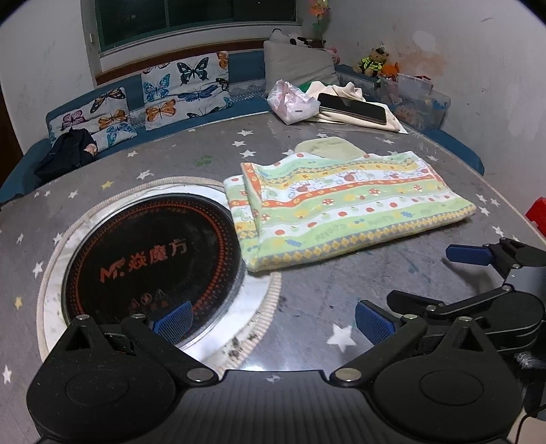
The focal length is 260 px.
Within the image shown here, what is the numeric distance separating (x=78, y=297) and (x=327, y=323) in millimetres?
271

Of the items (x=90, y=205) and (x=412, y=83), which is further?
(x=412, y=83)

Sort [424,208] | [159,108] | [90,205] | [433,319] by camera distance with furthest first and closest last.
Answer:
[159,108], [90,205], [424,208], [433,319]

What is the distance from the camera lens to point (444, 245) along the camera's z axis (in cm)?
26.1

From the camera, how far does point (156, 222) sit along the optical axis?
300mm

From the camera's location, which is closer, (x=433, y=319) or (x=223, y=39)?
(x=433, y=319)

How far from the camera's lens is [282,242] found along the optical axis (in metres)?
0.241

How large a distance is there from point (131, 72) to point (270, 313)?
7.008ft

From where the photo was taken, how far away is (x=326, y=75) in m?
1.655

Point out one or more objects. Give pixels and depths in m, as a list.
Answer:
- round grey starred table [191, 161]: 0.395 m
- pale green cloth [324, 147]: 0.387 m
- phone [353, 108]: 0.508 m
- folded striped cloth [345, 202]: 0.277 m
- pink plastic bag [290, 102]: 0.451 m
- black round hotplate [150, 256]: 0.263 m

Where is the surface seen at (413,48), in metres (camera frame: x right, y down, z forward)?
(0.974, -1.341, 1.189)

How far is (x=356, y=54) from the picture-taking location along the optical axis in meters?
1.659

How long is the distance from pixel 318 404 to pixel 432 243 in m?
0.283

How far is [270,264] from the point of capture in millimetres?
236

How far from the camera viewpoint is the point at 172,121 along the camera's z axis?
1.422 metres

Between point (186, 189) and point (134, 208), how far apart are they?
81 millimetres

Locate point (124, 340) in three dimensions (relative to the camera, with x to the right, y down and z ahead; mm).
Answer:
(-59, 39, 81)

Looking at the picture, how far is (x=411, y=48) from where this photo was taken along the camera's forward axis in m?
1.203
